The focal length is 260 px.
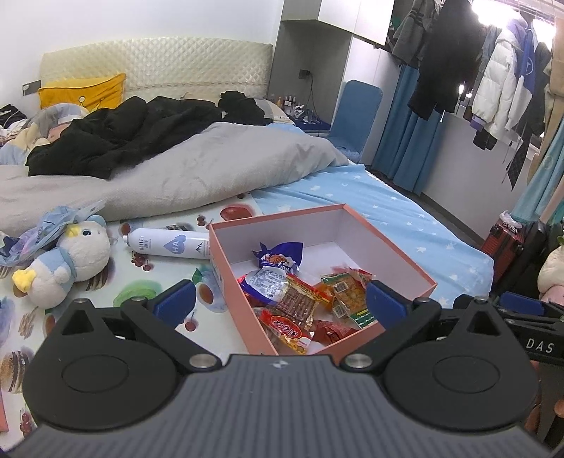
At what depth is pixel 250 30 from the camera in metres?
1.685

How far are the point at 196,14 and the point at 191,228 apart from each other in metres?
1.763

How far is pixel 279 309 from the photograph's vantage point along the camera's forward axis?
0.429m

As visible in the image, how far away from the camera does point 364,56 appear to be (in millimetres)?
1758

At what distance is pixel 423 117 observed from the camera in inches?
55.50

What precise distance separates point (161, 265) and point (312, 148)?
67.8 centimetres

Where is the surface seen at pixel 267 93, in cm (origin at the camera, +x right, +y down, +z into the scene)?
(-12.3, -106.6, 202.0)

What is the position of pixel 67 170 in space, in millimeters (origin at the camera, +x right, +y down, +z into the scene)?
(-654, -155, 597)

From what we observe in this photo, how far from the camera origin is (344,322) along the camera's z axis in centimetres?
44.8

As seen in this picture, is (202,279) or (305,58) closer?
(202,279)

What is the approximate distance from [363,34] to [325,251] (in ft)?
6.151

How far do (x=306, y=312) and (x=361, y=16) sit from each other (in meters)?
2.092

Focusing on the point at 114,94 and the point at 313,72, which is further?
the point at 313,72

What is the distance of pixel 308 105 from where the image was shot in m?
2.161

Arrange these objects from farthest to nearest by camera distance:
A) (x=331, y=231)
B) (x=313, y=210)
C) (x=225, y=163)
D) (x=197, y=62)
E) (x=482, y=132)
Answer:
(x=197, y=62) → (x=482, y=132) → (x=225, y=163) → (x=331, y=231) → (x=313, y=210)

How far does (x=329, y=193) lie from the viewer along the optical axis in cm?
90.7

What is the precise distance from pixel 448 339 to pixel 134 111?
1.019 m

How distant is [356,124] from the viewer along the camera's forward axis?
182.7 cm

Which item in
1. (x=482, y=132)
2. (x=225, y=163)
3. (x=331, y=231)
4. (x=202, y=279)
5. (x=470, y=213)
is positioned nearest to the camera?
(x=202, y=279)

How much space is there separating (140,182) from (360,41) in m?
1.932

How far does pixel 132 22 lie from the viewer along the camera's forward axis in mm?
1217

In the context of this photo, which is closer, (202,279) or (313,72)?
(202,279)

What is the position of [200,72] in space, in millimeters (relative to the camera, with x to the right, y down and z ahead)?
(-601, -1092, 1652)
